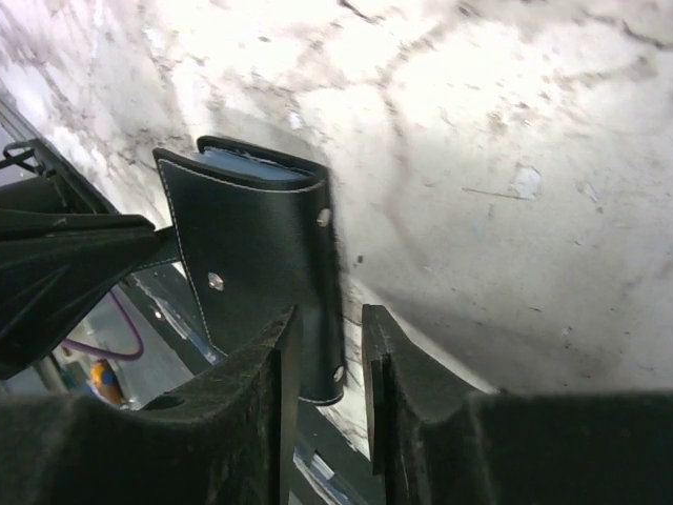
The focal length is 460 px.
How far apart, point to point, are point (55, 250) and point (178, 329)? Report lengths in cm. It's about 20.7 cm.
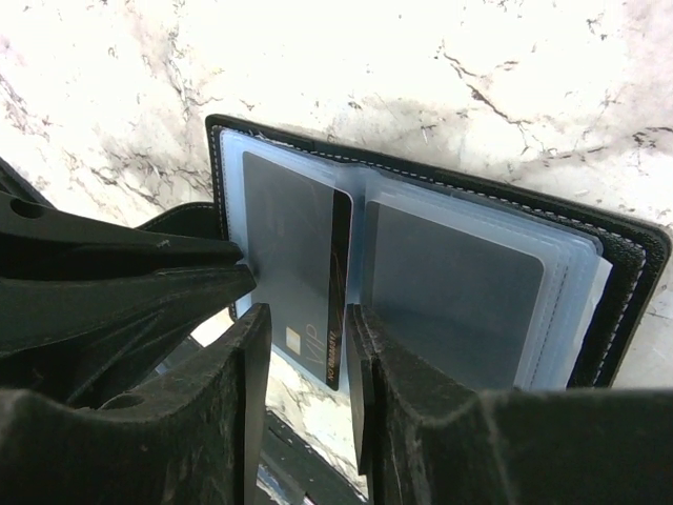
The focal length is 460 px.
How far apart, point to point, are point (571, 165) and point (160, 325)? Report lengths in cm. It's about 14.5 cm.
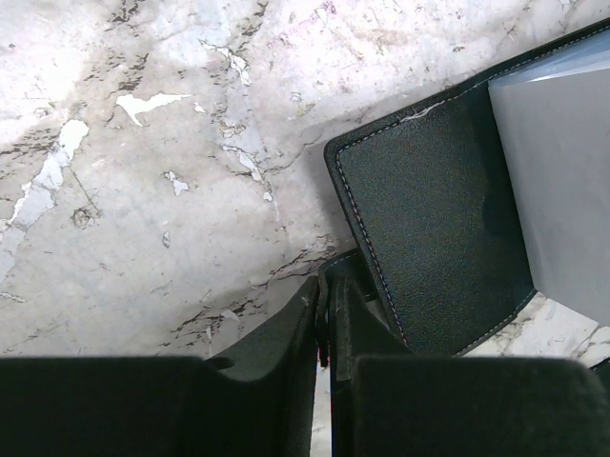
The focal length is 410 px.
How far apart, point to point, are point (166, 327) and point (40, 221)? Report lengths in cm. It's about 5.1 cm.
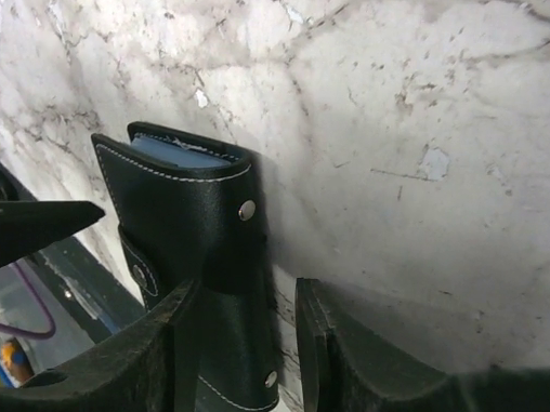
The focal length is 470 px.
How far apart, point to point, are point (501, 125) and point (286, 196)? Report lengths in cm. It's about 6.8 cm.
